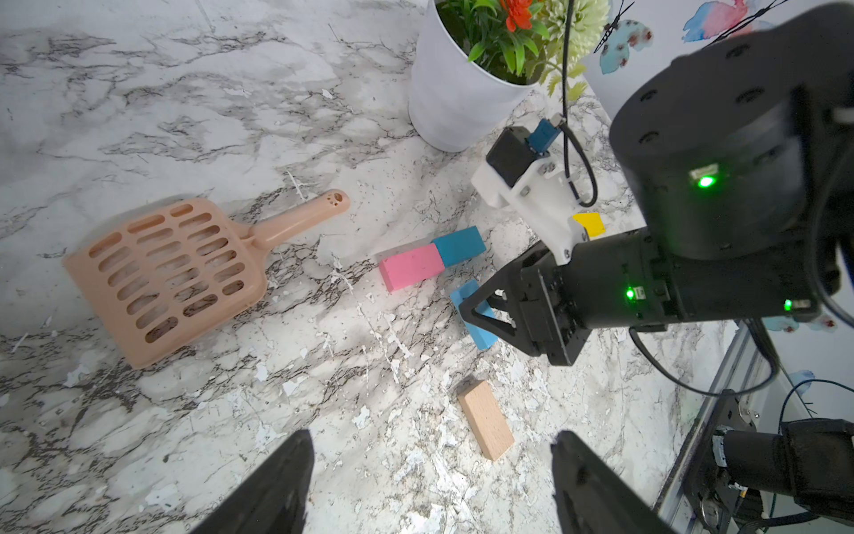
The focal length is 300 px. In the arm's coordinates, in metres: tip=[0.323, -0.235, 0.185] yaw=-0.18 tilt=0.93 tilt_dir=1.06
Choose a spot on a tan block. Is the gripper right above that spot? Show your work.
Tan block: at (485, 419)
Going straight down, the gripper lands at: (343, 419)
Gap right in the picture ≈ 0.124 m
Gap up in the picture ≈ -0.002 m
Picture right, in the arm's axes = (cos(yaw), sin(yaw)) = (cos(-0.18), sin(-0.18)) = (0.984, -0.179)
Picture up, in the arm's axes = (-sin(yaw), cos(yaw)) = (0.179, 0.984)
Move = gap right · picture right + gap up · picture up = 0.124 · (0.984, -0.179) + (-0.002) · (0.179, 0.984) = (0.122, -0.024) m
New position = tip + move = (0.323, -0.235) + (0.122, -0.024) = (0.445, -0.259) m
Distance to move = √(0.122² + (-0.024)²) = 0.124 m
Lined up (within 0.02 m)? 0.124 ≥ 0.02, so no
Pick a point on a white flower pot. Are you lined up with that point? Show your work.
White flower pot: at (455, 102)
Going straight down, the gripper lands at: (343, 419)
Gap right in the picture ≈ 0.064 m
Gap up in the picture ≈ 0.266 m
Picture right, in the arm's axes = (cos(yaw), sin(yaw)) = (cos(-0.18), sin(-0.18)) = (0.984, -0.179)
Picture up, in the arm's axes = (-sin(yaw), cos(yaw)) = (0.179, 0.984)
Move = gap right · picture right + gap up · picture up = 0.064 · (0.984, -0.179) + 0.266 · (0.179, 0.984) = (0.111, 0.250) m
New position = tip + move = (0.323, -0.235) + (0.111, 0.250) = (0.434, 0.015) m
Distance to move = √(0.111² + 0.250²) = 0.274 m
Lined up (within 0.02 m)? 0.274 ≥ 0.02, so no
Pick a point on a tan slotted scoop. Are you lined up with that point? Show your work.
Tan slotted scoop: at (167, 272)
Going straight down, the gripper lands at: (343, 419)
Gap right in the picture ≈ -0.132 m
Gap up in the picture ≈ 0.089 m
Picture right, in the arm's axes = (cos(yaw), sin(yaw)) = (cos(-0.18), sin(-0.18)) = (0.984, -0.179)
Picture up, in the arm's axes = (-sin(yaw), cos(yaw)) = (0.179, 0.984)
Move = gap right · picture right + gap up · picture up = -0.132 · (0.984, -0.179) + 0.089 · (0.179, 0.984) = (-0.114, 0.111) m
New position = tip + move = (0.323, -0.235) + (-0.114, 0.111) = (0.209, -0.124) m
Distance to move = √((-0.114)² + 0.111²) = 0.159 m
Lined up (within 0.02 m)? 0.159 ≥ 0.02, so no
